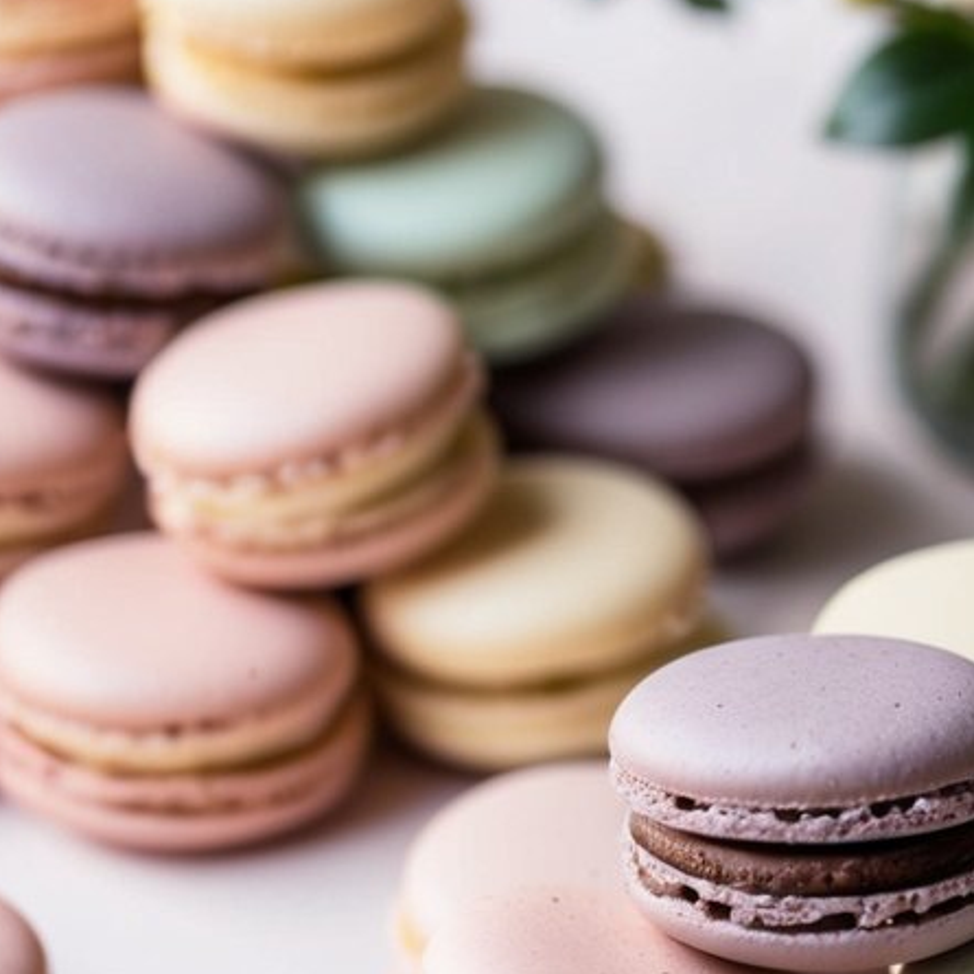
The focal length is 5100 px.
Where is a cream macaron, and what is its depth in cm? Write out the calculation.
Pixel: (539, 616)
Opposite edges: (392, 725), (688, 502)
Size in pixels = √((688 - 392)² + (725 - 502)²) = 371 px
Real size ≈ 4.8 cm
Depth = focal length · real size / size in pixels = 5100 · 4.8 / 371 = 66.0 cm
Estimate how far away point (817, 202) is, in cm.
81.2
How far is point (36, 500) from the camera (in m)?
0.68
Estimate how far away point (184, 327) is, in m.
0.68
